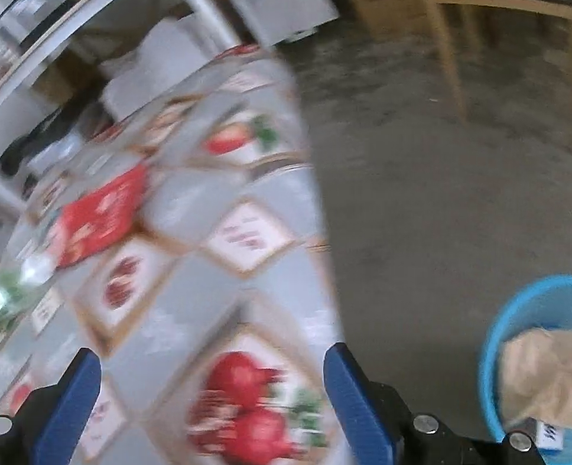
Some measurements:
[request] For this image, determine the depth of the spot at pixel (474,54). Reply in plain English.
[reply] Roughly 101.9 centimeters from the viewpoint.
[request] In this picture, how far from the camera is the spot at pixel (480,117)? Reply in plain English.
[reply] It's roughly 87.1 centimeters from the lens.
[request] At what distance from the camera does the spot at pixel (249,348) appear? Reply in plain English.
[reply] Depth: 22.7 centimeters.
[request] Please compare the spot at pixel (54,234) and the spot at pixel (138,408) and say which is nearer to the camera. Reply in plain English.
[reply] Going with the spot at pixel (138,408).
